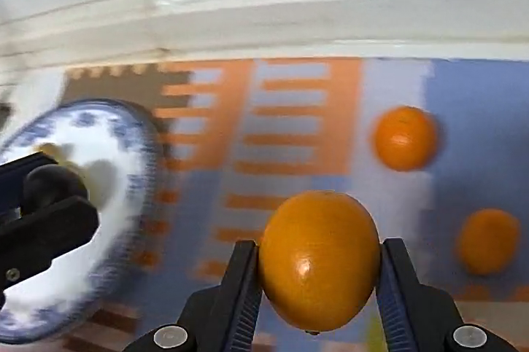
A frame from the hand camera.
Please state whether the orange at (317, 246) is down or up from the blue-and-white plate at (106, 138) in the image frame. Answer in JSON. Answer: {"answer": "down"}
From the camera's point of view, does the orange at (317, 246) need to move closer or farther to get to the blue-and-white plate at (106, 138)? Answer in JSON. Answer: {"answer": "farther"}
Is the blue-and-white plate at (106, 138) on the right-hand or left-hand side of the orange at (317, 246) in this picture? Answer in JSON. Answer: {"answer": "left"}
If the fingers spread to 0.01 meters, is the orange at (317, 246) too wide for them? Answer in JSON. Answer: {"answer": true}
